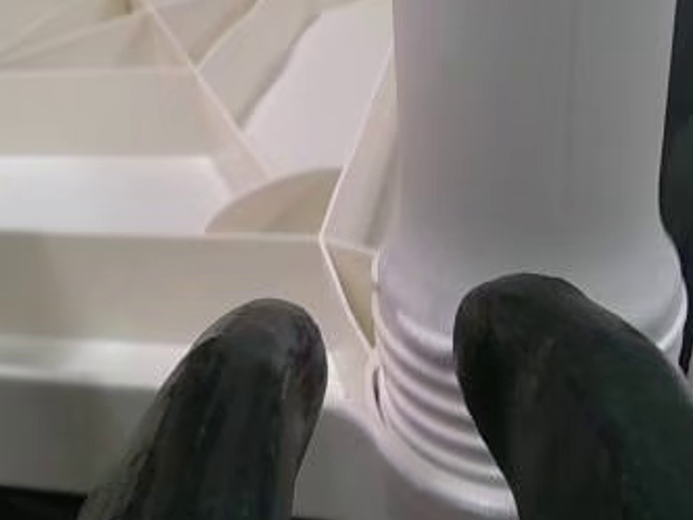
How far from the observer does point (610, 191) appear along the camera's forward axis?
0.112m

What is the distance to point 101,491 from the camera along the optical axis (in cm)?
6.8

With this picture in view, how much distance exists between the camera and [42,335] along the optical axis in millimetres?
186

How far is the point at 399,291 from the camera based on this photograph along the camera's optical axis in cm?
13.2

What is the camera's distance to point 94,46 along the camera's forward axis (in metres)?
0.362

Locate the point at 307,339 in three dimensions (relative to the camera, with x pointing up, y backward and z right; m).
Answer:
(-0.009, -0.092, -0.004)

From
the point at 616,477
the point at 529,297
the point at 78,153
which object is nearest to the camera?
the point at 616,477

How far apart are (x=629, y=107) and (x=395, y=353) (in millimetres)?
51

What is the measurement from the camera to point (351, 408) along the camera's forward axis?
0.146 metres

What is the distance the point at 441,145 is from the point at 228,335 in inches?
1.73

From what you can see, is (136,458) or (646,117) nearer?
(136,458)

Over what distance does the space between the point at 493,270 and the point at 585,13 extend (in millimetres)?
36

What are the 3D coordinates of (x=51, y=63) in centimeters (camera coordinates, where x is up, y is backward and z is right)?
(8.3, -35.2, -12.5)

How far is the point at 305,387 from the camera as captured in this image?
0.280 feet

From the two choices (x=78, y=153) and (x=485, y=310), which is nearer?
(x=485, y=310)

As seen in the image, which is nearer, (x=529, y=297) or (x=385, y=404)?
(x=529, y=297)

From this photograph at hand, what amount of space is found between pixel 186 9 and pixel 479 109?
12.44 inches

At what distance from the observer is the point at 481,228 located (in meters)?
0.115

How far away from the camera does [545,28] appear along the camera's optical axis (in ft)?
0.325

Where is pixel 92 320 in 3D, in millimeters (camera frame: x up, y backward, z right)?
(-13, -182, -55)

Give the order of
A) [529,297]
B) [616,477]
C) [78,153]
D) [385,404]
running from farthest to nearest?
[78,153] > [385,404] > [529,297] > [616,477]

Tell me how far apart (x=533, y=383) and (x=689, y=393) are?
0.014 m
